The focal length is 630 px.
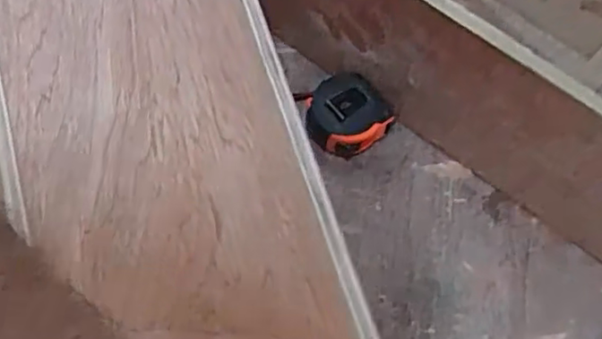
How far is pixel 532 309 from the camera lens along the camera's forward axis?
1.721 feet

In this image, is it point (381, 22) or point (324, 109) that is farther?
point (324, 109)

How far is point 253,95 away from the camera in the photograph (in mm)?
405

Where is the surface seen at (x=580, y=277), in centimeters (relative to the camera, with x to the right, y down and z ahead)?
(23.6, 9.1, 53.3)

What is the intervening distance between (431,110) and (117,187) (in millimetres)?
285

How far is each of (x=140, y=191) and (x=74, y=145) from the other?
47 mm

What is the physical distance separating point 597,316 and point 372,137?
0.239 meters

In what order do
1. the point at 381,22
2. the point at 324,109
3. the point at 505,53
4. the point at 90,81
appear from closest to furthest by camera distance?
the point at 90,81
the point at 505,53
the point at 381,22
the point at 324,109

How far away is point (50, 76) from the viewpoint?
1.248ft

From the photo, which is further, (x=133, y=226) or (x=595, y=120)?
(x=595, y=120)

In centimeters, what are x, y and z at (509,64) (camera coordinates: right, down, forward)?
(14.2, -7.2, 43.2)

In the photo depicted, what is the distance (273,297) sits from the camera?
355mm

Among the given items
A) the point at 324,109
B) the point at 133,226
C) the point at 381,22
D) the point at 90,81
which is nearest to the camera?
the point at 133,226

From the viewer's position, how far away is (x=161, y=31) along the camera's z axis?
16.31 inches

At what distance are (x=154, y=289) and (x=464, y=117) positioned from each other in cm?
29.5

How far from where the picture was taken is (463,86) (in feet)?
1.595

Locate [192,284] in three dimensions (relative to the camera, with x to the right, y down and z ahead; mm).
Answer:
(-59, 63, 345)

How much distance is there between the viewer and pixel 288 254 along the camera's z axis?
36.6 cm

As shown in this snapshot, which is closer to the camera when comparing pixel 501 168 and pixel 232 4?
pixel 232 4

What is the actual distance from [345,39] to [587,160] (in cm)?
21.3

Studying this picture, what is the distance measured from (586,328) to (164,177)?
37.0 centimetres

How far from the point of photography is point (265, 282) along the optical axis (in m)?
0.357

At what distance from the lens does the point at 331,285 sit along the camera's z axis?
0.361 metres
